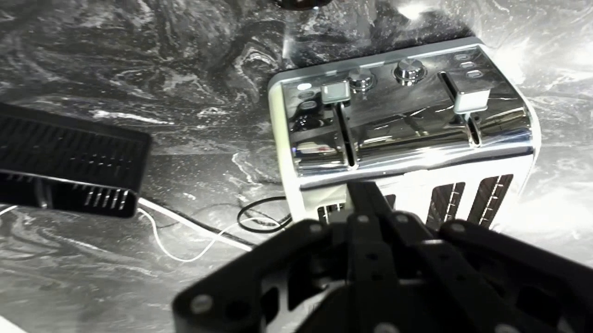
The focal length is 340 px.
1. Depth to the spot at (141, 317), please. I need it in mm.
965 millimetres
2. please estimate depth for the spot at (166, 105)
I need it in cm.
45.0 centimetres
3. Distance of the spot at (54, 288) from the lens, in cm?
78.8 centimetres
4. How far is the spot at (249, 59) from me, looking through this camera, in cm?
41.3 centimetres
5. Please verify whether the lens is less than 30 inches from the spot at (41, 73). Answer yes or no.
yes
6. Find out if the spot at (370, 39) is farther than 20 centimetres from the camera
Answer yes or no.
yes
